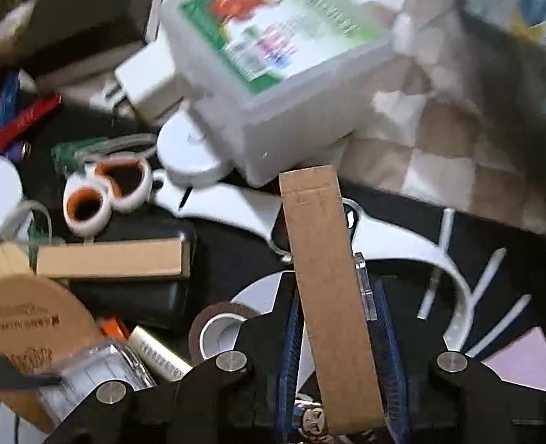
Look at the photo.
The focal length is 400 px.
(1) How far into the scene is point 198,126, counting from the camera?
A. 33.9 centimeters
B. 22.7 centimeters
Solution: B.
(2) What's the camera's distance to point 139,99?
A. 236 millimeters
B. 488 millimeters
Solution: A.
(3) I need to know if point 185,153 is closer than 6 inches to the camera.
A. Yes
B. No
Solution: B.
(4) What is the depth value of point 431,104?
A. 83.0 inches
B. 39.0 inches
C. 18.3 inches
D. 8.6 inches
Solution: D.
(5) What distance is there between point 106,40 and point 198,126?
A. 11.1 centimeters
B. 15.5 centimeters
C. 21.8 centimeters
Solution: A.
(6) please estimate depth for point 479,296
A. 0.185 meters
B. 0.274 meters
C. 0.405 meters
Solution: A.
